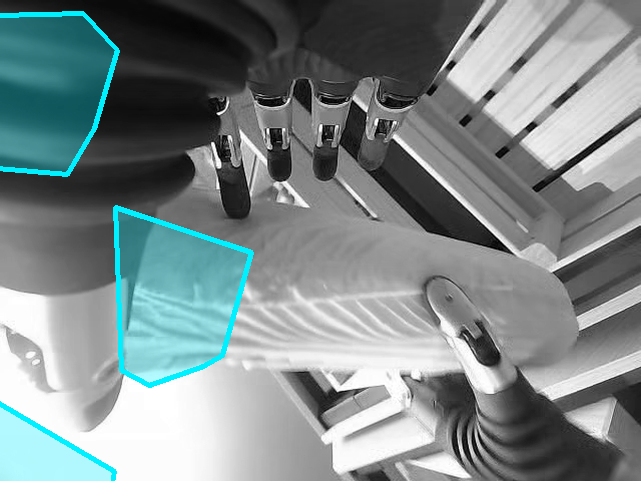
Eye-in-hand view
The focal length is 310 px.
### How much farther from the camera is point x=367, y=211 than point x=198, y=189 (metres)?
Close to 0.35 m.

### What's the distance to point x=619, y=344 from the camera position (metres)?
Close to 0.34 m.

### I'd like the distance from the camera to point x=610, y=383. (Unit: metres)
Looks like 0.35 m.

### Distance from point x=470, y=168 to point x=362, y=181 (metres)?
The distance is about 0.18 m.

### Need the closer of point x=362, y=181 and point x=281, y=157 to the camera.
Looks like point x=281, y=157.

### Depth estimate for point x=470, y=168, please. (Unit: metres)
Around 0.52 m.

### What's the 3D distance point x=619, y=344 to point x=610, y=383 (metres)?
About 0.04 m apart.

